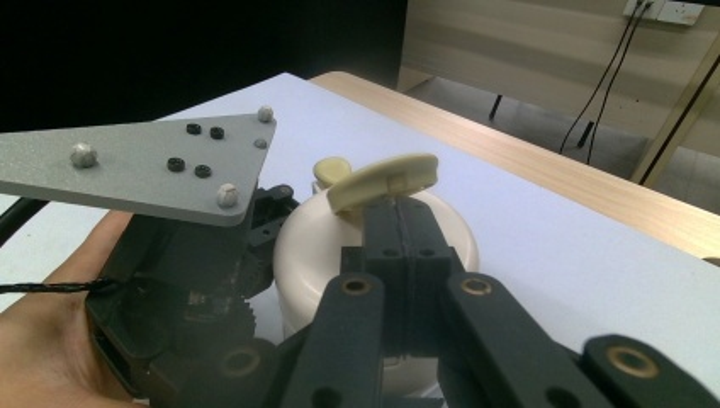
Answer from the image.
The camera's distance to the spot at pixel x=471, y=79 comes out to 1.496 m.
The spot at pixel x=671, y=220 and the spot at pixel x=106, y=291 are 0.432 m apart.
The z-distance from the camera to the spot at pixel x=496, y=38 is 1.347 m.
